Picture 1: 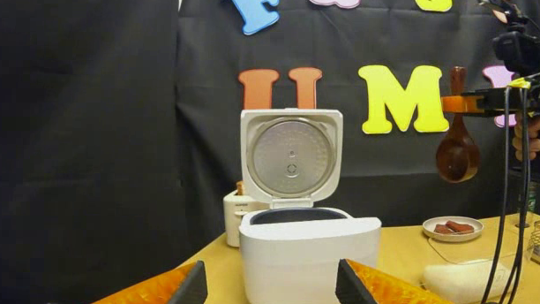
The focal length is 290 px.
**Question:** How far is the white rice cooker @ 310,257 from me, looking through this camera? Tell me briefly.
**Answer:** Depth: 0.358 m.

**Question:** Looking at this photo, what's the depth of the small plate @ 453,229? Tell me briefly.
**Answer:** About 0.657 m from the camera.

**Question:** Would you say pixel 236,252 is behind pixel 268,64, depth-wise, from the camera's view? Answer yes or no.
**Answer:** no

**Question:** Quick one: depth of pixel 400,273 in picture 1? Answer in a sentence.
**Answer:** The camera is 0.480 m from pixel 400,273 in picture 1.

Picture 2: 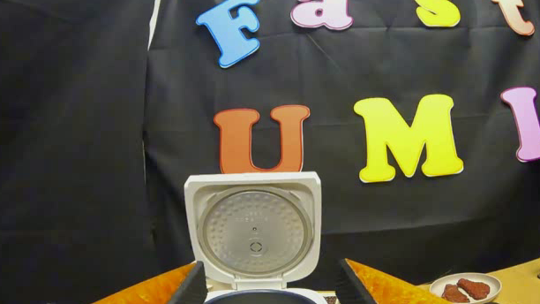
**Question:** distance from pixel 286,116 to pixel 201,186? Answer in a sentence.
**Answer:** That's roughly 0.480 m.

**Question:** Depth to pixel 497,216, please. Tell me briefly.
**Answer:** Around 0.642 m.

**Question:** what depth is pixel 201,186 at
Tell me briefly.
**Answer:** Looks like 0.431 m.

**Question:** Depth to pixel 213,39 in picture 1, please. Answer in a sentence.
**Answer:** I'd say 1.019 m.

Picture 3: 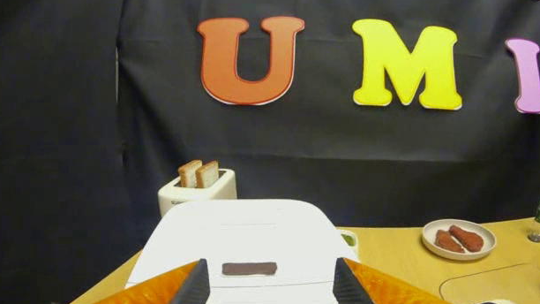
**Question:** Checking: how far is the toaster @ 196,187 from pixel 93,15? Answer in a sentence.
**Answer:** My estimate is 0.631 m.

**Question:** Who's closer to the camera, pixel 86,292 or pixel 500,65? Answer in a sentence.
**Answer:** Pixel 86,292 is the nearer one.

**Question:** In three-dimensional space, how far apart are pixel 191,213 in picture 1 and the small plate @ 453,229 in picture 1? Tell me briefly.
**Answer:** Approximately 0.912 m.

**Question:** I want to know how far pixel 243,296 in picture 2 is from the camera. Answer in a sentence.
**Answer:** I'd say 0.430 m.

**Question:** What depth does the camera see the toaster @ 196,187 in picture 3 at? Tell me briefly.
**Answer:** 0.564 m or so.

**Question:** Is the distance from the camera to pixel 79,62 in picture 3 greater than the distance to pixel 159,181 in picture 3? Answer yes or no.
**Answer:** no

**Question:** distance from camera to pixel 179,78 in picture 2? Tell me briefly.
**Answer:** Close to 0.919 m.

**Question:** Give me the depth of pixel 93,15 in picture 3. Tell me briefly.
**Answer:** 0.599 m or so.

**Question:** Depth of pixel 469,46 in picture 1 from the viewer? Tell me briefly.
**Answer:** Approximately 0.802 m.

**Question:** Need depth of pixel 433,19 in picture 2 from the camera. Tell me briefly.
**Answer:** Looks like 0.738 m.

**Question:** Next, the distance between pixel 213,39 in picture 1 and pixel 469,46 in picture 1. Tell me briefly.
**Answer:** Best guess: 1.008 m.

